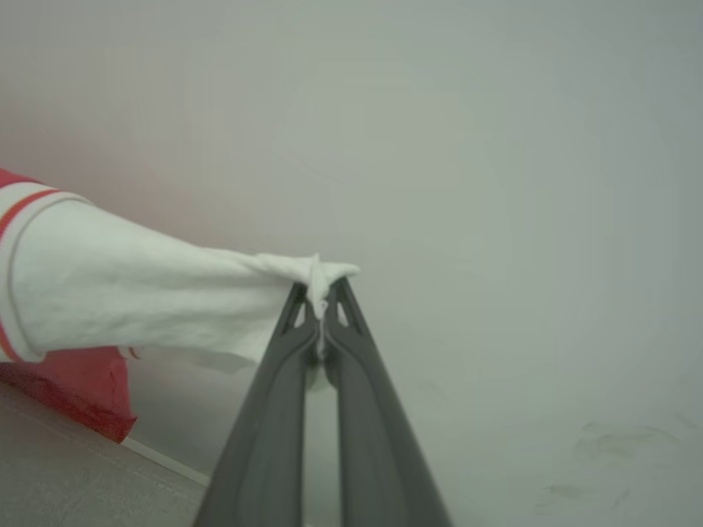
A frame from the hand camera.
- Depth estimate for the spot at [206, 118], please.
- About 25.8 cm.
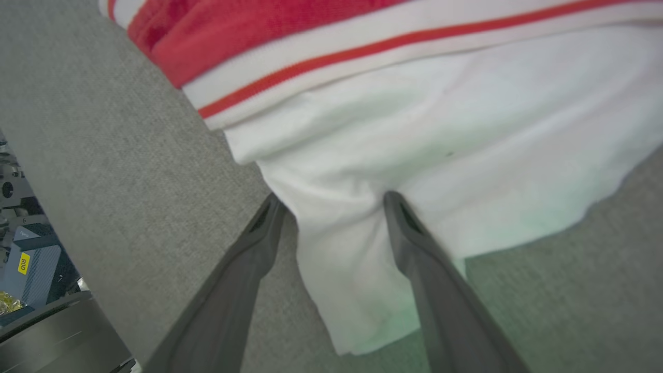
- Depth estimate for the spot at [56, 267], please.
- About 29.6 cm.
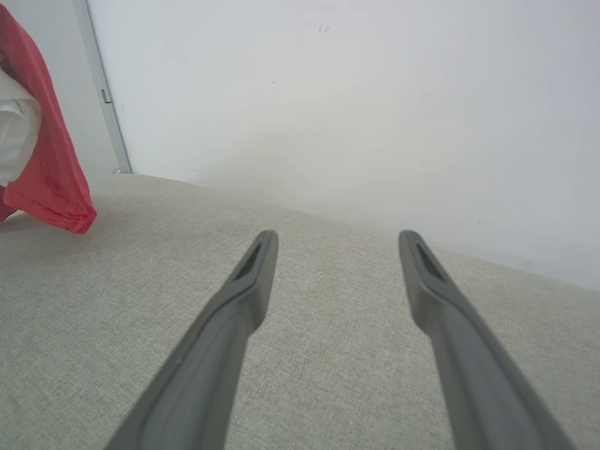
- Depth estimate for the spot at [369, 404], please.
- About 18.5 cm.
